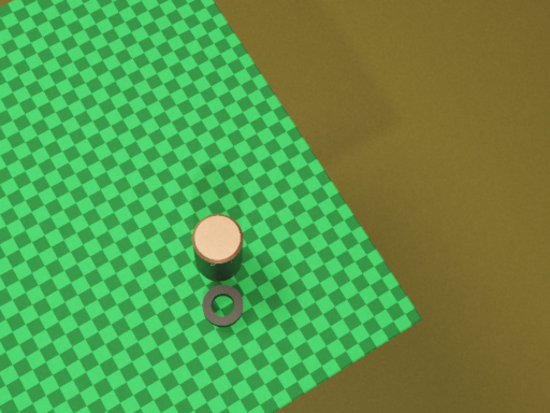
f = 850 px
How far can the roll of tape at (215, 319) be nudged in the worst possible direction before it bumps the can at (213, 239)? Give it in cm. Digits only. 0.8
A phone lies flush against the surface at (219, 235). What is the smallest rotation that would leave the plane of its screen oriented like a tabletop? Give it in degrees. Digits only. 0
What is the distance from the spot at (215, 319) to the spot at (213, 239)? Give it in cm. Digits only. 13.5
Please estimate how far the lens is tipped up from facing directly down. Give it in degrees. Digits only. 17
